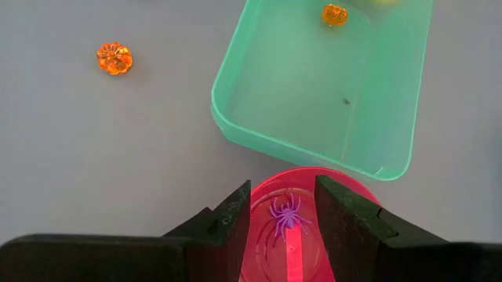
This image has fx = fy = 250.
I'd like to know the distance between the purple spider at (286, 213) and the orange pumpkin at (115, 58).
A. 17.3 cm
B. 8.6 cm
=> A. 17.3 cm
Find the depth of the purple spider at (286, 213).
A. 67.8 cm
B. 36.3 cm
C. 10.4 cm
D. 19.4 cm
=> D. 19.4 cm
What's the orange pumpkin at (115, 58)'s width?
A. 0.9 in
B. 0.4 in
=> A. 0.9 in
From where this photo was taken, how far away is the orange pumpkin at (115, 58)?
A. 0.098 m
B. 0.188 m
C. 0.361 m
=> B. 0.188 m
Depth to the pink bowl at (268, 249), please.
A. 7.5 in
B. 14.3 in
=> A. 7.5 in
